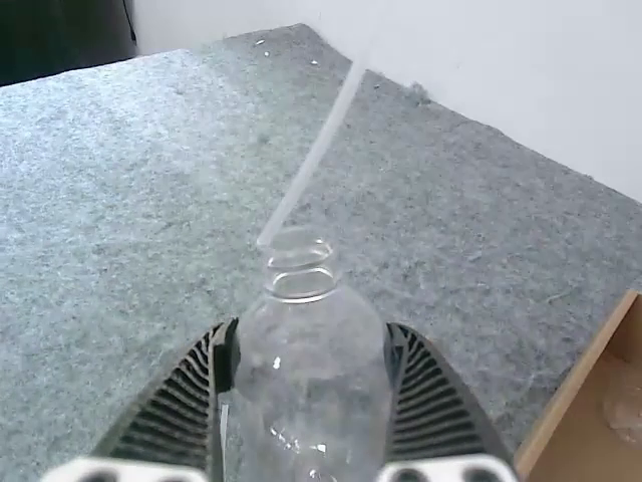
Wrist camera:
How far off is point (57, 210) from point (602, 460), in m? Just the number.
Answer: 0.409
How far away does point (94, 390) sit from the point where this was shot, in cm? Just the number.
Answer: 26.3
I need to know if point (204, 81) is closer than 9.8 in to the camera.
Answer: no
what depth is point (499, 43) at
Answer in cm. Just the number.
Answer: 44.8
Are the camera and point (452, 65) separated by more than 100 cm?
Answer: no
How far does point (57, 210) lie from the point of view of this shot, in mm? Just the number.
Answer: 372
